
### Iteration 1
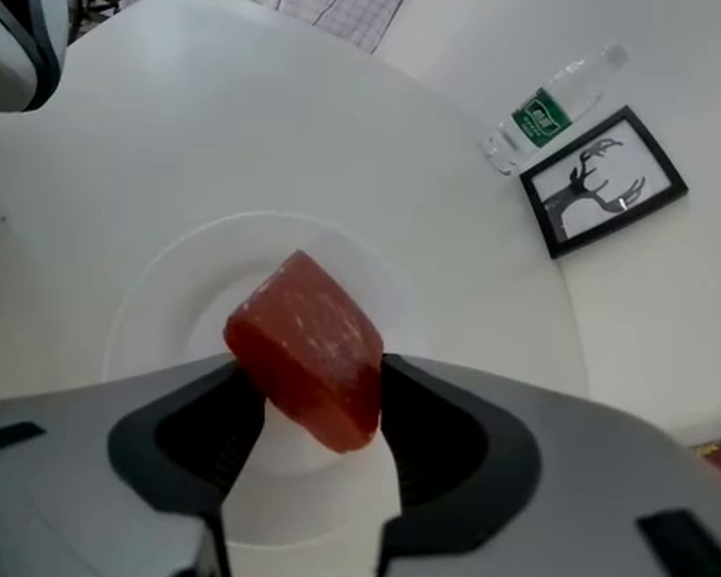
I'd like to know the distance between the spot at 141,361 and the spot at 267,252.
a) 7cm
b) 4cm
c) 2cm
a)
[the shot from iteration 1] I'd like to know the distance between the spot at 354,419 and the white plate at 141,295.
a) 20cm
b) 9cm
b)

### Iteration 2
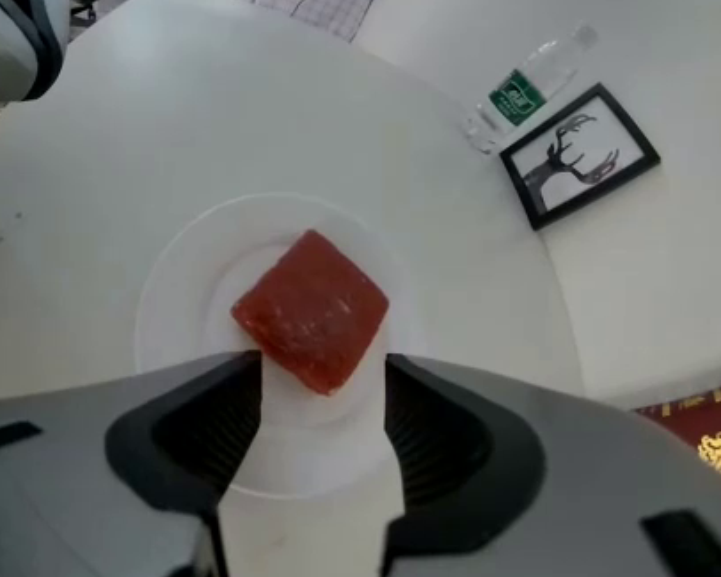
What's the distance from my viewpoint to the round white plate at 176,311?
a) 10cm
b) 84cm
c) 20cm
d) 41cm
a)
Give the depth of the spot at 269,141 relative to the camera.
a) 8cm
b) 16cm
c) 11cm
b)
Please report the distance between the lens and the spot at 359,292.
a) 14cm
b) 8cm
a)
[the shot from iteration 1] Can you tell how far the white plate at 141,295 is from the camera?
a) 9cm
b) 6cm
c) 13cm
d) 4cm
a)
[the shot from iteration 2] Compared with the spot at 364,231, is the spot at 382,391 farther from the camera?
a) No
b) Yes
a)
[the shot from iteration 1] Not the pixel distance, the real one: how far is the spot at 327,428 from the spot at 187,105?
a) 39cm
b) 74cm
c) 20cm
c)
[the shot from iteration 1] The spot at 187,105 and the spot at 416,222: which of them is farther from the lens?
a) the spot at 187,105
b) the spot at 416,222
b)
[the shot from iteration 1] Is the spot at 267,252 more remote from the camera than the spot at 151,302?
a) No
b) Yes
b)
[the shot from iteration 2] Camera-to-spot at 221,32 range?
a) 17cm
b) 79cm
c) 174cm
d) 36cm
a)
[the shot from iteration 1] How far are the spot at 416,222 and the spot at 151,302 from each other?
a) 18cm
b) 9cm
a)
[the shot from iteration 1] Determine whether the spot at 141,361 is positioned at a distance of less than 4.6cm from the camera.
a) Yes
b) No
b)
